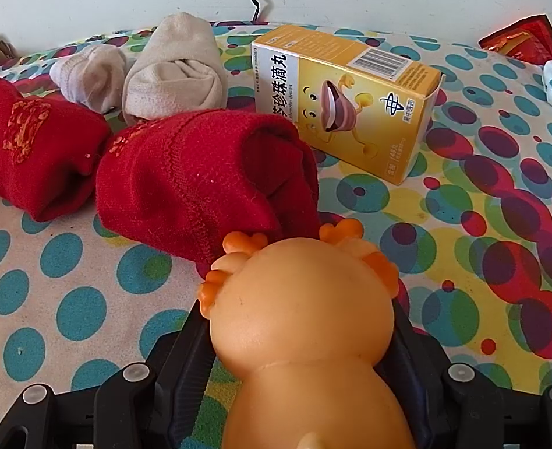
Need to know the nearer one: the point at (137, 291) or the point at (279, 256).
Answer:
Should be the point at (279, 256).
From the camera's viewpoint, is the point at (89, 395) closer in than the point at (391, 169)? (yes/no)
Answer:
yes
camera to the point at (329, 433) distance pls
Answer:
Approximately 6.3 centimeters.
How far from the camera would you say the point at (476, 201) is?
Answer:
Looks like 15.4 centimeters.
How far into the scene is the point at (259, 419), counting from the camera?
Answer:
I'd estimate 7.0 centimeters.
